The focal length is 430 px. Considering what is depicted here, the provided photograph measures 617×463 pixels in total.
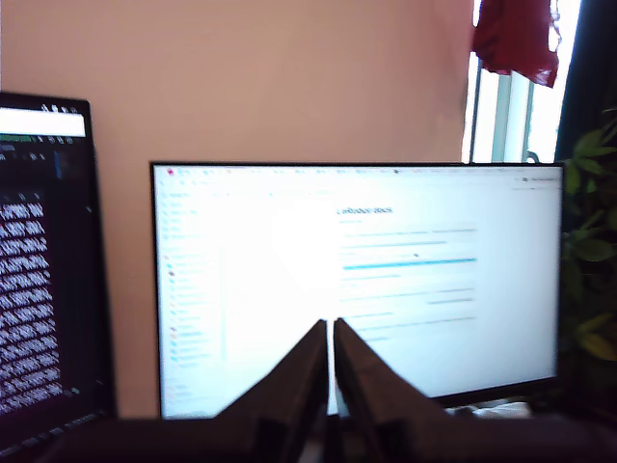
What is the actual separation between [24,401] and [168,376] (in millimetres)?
138

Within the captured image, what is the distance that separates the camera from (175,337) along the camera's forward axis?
483 millimetres

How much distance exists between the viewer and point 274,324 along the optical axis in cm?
51.5

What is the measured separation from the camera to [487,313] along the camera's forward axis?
604 millimetres

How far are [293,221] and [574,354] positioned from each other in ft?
1.733

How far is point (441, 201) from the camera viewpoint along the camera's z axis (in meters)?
0.574

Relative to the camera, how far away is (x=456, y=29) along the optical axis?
68.3 cm

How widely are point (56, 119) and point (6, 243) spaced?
13.6 cm

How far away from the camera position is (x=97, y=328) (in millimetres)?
502

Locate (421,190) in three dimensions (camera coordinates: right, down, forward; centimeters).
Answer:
(13.2, -6.5, 56.5)

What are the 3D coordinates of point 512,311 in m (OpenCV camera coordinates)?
(0.272, 0.100, 0.617)

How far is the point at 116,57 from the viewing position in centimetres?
50.1

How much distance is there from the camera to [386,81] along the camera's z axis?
65.0 centimetres

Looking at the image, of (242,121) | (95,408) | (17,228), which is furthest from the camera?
(242,121)

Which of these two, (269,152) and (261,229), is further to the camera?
(269,152)

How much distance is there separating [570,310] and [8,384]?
786mm

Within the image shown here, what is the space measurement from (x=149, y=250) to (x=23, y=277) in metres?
0.146

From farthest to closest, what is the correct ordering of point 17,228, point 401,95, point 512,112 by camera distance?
point 512,112 > point 401,95 > point 17,228

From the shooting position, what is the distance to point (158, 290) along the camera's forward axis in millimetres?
473

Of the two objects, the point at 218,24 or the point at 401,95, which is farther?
the point at 401,95

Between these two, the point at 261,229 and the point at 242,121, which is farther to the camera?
the point at 242,121

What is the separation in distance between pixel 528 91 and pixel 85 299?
2.500ft

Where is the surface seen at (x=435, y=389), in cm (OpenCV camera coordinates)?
(15.6, 20.1, 59.1)
